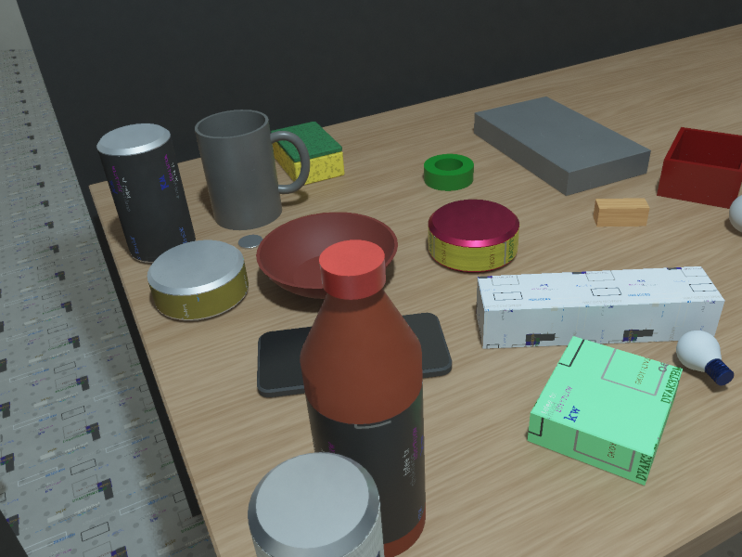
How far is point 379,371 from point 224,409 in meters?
0.221

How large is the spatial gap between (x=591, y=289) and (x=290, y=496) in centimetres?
33.7

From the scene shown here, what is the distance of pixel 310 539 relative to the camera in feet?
0.839

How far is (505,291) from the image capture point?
1.750 ft

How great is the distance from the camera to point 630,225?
674 mm

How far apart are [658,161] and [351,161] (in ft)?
1.182

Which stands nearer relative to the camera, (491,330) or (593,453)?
(593,453)

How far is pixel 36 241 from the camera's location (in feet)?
6.980

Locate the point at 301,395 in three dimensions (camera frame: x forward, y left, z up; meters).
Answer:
(0.509, 0.052, -0.087)

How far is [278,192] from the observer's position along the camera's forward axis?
2.391 feet

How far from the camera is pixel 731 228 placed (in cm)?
66.0

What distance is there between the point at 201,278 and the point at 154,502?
0.864 meters

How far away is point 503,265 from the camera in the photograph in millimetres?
624

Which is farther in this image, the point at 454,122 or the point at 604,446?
the point at 454,122

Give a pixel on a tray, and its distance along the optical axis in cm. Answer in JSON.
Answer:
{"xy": [701, 176], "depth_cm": 68.7}

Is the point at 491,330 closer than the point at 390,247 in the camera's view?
Yes

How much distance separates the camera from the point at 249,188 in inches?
27.20

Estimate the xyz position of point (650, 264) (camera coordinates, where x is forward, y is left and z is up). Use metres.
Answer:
(0.620, -0.255, 0.013)
